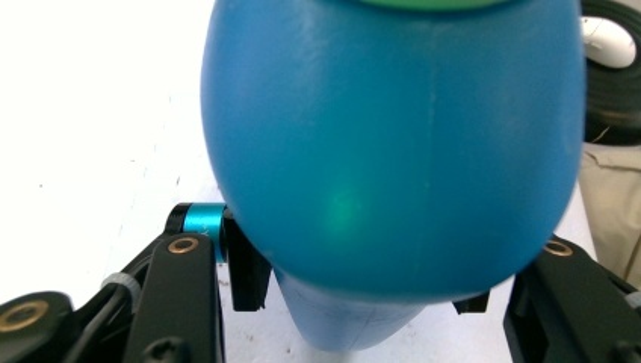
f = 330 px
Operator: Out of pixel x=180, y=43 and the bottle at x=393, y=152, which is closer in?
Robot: The bottle at x=393, y=152.
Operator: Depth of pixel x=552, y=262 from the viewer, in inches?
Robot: About 2.8 in.
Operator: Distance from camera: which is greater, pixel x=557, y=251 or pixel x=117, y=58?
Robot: Pixel x=117, y=58.
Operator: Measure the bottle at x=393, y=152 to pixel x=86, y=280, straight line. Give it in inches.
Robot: About 8.6 in.
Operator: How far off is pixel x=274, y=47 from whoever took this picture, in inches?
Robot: About 2.0 in.
